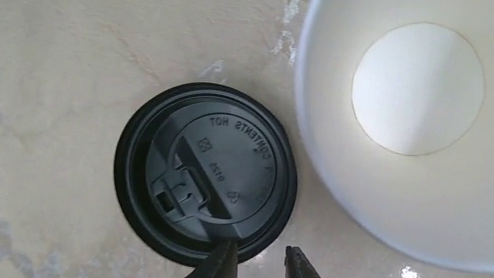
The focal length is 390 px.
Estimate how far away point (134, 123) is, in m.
0.20
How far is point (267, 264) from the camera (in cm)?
22.0
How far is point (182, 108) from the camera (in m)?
0.20
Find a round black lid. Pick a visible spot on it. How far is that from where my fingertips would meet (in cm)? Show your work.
Where the fingertips would meet: pixel (260, 254), depth ~ 14.8 cm
Round black lid: pixel (206, 176), depth ~ 20.8 cm
Forward = object depth - fingertip depth = 20.8 - 14.8 = 6.0 cm
Right of the fingertips ~ -3.2 cm
Down from the fingertips ~ -3.2 cm
Total distance = sqrt(forward**2 + right**2 + down**2) = sqrt(6.0**2 + (-3.2)**2 + (-3.2)**2) = 7.5 cm
